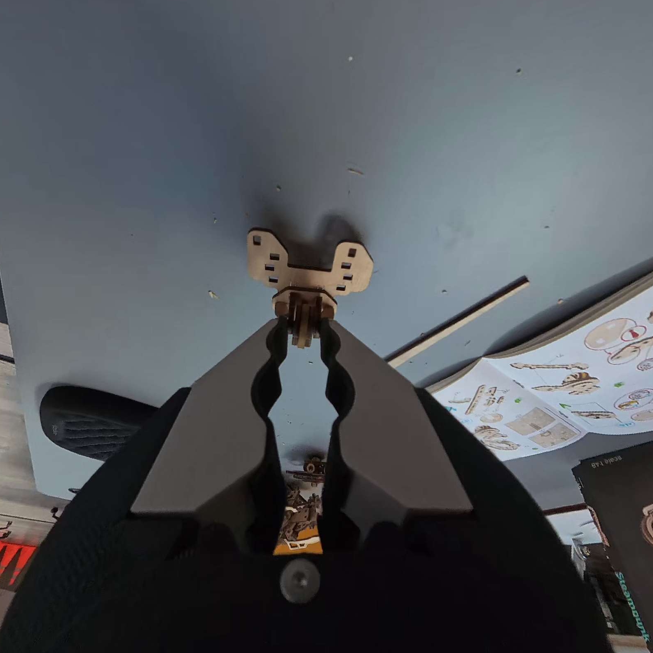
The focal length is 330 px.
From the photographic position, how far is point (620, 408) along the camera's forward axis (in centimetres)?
23.0

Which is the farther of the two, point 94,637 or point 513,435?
point 513,435

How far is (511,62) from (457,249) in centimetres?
6.7

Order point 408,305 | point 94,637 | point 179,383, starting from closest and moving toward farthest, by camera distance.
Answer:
point 94,637
point 408,305
point 179,383

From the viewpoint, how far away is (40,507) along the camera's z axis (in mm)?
3623

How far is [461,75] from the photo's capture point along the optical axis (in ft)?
0.384

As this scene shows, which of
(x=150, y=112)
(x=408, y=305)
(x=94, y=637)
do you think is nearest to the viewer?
(x=94, y=637)

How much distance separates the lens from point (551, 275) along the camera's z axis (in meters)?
0.172

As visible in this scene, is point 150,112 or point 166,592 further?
point 150,112

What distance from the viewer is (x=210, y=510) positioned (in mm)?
60

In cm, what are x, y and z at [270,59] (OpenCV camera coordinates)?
(-1.9, -8.6, 11.4)

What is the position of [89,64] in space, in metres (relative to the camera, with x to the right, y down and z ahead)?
(-0.081, -0.088, 0.114)

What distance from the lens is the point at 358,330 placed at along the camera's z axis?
0.204 m

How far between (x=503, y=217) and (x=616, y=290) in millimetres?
79

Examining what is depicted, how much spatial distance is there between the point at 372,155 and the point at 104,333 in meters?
0.198

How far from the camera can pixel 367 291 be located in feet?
0.598

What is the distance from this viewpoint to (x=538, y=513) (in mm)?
63

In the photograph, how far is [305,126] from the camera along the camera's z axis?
5.01 inches

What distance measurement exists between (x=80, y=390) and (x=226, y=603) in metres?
0.290

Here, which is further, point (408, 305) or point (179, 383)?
point (179, 383)

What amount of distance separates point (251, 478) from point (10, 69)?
0.528 ft

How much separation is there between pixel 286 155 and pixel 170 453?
11.6 centimetres

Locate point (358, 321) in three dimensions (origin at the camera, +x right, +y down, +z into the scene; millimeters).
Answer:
(18, -2, 198)
